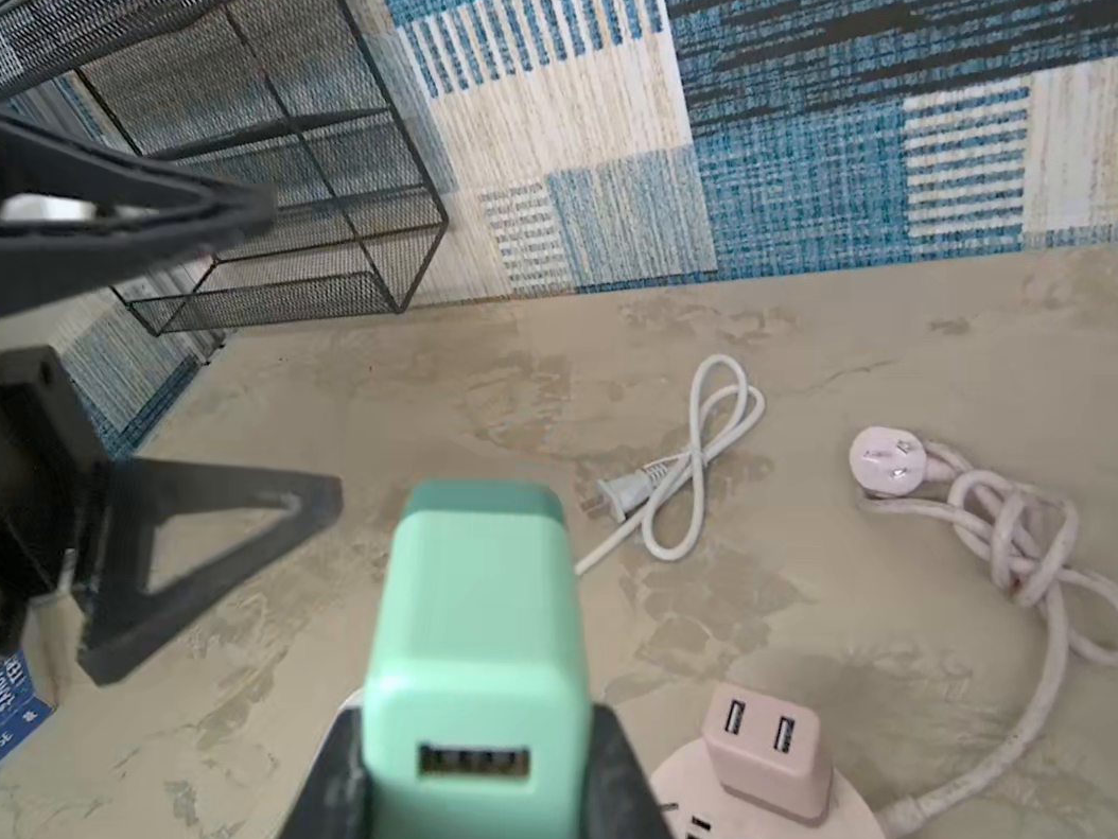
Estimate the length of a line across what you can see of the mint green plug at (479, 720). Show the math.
Physical size ≈ 2.5 cm
Edge pixels: (362, 720), (590, 720)
Size in the image = 590 - 362 = 228 px
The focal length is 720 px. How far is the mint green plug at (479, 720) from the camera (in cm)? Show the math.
Depth = focal length * physical size / size in the image = 720 * 2.5 / 228 = 7.9 cm
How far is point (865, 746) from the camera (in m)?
0.319
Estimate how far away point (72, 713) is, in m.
0.523
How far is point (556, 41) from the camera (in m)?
0.552
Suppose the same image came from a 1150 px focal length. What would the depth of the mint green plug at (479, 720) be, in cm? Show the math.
Depth = focal length * physical size / size in the image = 1150 * 2.5 / 228 = 12.6 cm
